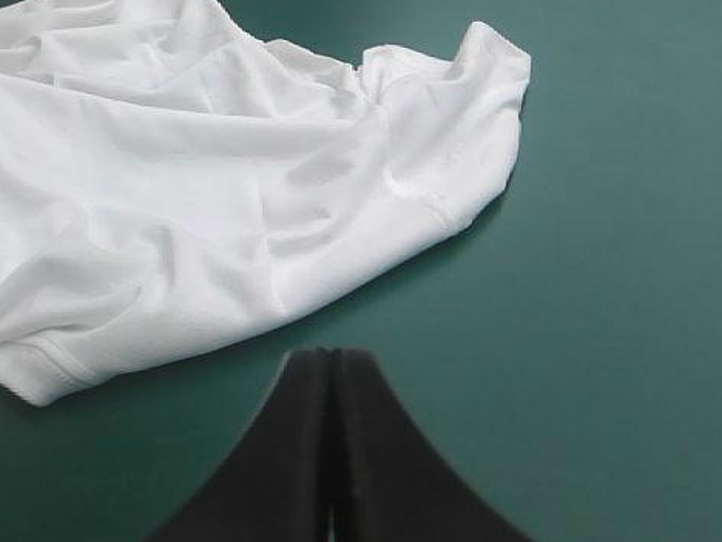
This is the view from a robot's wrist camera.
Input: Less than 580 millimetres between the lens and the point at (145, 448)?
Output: Yes
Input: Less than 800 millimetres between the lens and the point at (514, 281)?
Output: Yes
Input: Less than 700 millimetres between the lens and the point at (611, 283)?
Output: Yes
